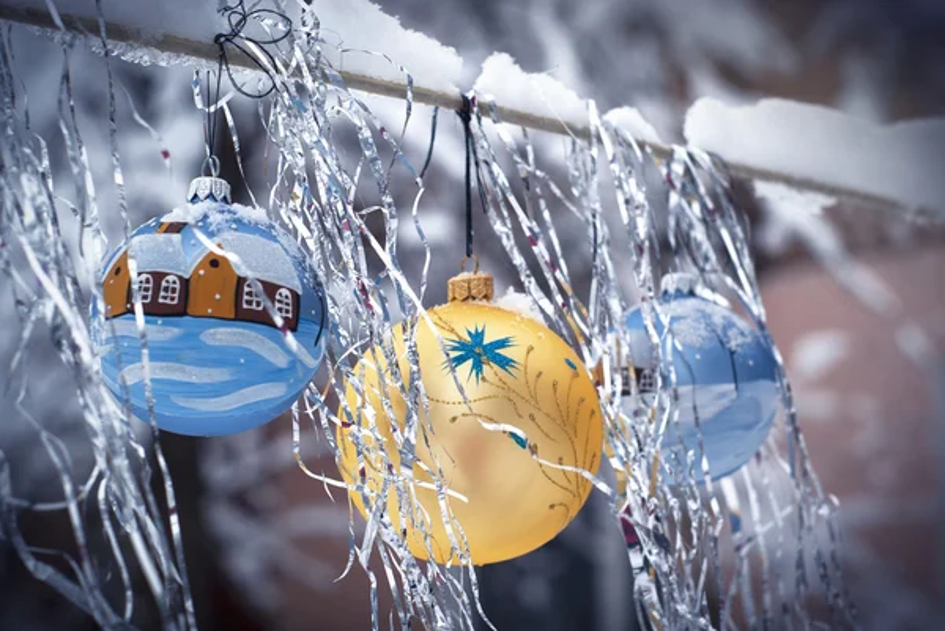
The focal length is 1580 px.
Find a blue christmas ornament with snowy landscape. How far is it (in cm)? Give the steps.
Pixel: (211, 317)
Edge pixels: (205, 433), (214, 178)
Apparent size = √((214 − 205)² + (433 − 178)²) = 255 px
True size ≈ 7.7 cm
Distance from the camera = focal length × true size / apparent size = 1580 × 7.7 / 255 = 47.7 cm
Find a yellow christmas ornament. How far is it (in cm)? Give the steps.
Pixel: (482, 430)
Edge pixels: (476, 273), (485, 562)
Apparent size = √((485 − 476)² + (562 − 273)²) = 289 px
True size ≈ 9.4 cm
Distance from the camera = focal length × true size / apparent size = 1580 × 9.4 / 289 = 51.4 cm
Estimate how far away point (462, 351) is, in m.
0.516
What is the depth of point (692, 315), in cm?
60.6
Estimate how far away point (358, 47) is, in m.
0.570
